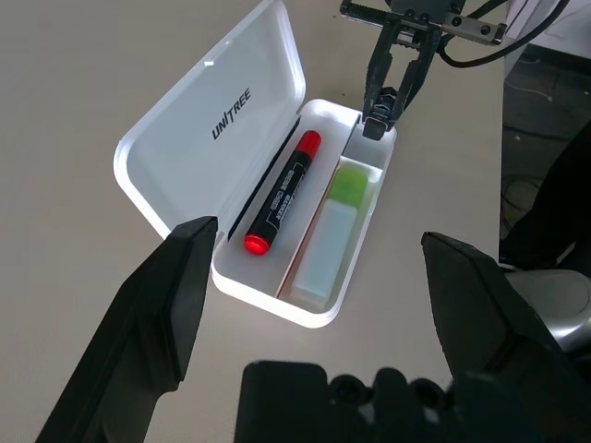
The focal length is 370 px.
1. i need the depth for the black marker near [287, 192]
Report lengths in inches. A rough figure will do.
The depth is 10 inches.
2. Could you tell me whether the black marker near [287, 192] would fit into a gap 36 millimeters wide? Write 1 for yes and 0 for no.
1
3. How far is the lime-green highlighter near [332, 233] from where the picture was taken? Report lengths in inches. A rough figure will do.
10 inches from the camera.
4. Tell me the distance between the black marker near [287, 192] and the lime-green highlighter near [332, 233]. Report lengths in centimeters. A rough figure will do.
4 centimeters or so.
